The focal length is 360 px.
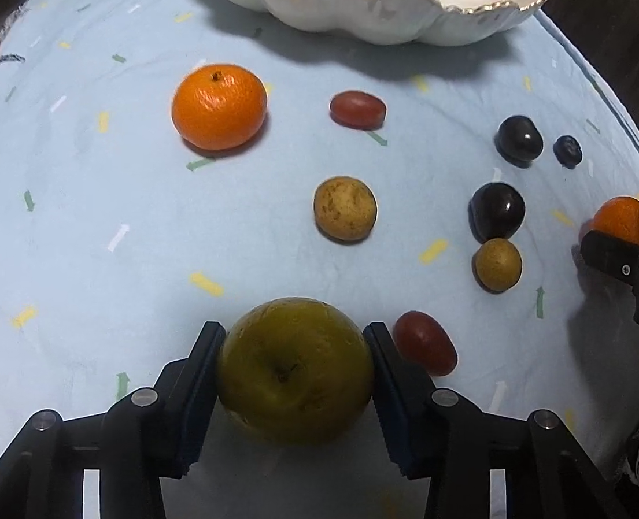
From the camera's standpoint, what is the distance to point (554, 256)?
160 millimetres

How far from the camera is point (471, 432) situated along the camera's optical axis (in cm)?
6.6

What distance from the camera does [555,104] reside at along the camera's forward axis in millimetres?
204

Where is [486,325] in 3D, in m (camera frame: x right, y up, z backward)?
(0.075, -0.030, -0.145)

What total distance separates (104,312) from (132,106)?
11.9 centimetres

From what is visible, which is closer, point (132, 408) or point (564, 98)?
point (132, 408)

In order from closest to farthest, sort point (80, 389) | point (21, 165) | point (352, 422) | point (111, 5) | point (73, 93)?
point (352, 422), point (80, 389), point (21, 165), point (73, 93), point (111, 5)

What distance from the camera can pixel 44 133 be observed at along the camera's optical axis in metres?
0.156

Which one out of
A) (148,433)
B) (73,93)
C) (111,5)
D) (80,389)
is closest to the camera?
(148,433)

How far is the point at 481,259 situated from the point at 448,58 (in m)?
0.154

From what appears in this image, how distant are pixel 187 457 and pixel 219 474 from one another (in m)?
0.061

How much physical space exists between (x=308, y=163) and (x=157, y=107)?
9.3cm

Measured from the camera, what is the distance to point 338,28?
0.172 metres

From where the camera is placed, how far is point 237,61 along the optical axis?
18.6cm

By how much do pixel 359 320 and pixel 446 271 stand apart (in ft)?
0.151

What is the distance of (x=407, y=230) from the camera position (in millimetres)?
157

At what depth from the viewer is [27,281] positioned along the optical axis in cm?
12.8

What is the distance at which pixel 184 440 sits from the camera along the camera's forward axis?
0.067 metres

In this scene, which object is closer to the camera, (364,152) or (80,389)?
(80,389)

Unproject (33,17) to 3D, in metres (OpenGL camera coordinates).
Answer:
(-0.274, 0.234, -0.195)

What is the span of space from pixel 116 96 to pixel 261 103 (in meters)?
0.099

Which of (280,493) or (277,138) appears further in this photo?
(277,138)

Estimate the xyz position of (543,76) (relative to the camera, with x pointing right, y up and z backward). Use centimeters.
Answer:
(18.3, 14.1, -21.4)
